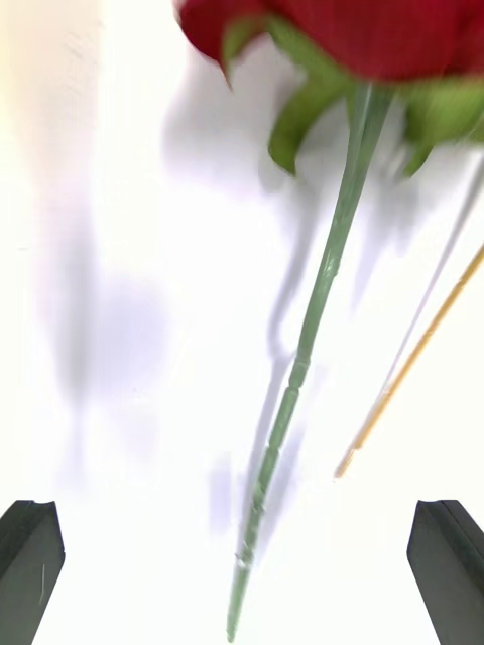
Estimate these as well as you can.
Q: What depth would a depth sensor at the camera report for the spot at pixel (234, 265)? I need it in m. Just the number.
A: 0.134
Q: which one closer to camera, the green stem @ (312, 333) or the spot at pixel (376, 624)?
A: green stem @ (312, 333)
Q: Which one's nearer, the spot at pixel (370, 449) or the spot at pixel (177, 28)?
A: spot at pixel (177, 28)
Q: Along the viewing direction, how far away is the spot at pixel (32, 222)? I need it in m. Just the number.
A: 0.124
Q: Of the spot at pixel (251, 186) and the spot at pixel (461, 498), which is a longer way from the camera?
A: spot at pixel (461, 498)
